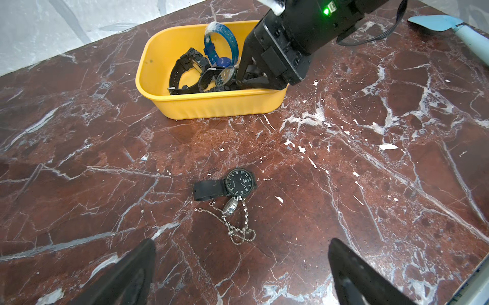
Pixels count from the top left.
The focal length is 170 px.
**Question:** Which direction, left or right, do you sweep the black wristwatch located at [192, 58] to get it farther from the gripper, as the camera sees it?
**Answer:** left

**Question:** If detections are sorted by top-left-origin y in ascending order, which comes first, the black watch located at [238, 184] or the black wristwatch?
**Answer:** the black wristwatch

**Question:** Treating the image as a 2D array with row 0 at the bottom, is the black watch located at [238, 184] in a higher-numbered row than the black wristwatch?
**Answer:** no

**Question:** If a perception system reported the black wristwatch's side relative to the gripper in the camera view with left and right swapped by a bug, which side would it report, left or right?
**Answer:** right

